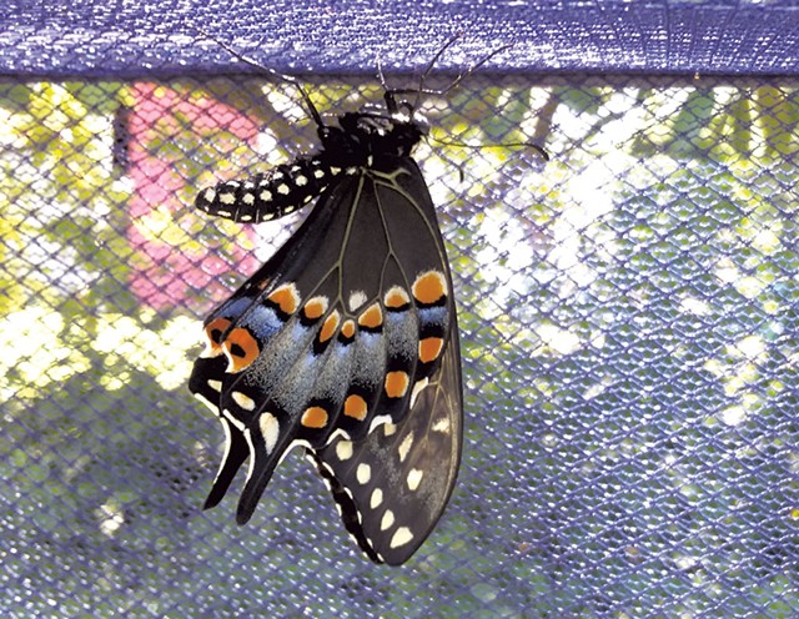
<question>Depth-wise, the surface at (x=24, y=426) or the butterfly clinging to net @ (x=343, y=331): which comes first?</question>
<answer>The butterfly clinging to net @ (x=343, y=331)</answer>
<question>Check whether the distance from the camera to the surface at (x=511, y=159) is below 40 cm.</question>
<answer>Yep</answer>
<question>Distance between the surface at (x=24, y=426) and the butterfly clinging to net @ (x=343, y=331) please</question>
<answer>5.4 cm</answer>
<question>From where this photo was taken, how far away is the surface at (x=638, y=333)?</question>
<answer>20.1 cm</answer>
<question>Please compute the straight-line distance between the surface at (x=638, y=333) and the surface at (x=558, y=66).</question>
<answer>3.9 cm</answer>
<question>how far away is the surface at (x=558, y=66) from the camera in this shot</question>
<answer>18.0 cm</answer>
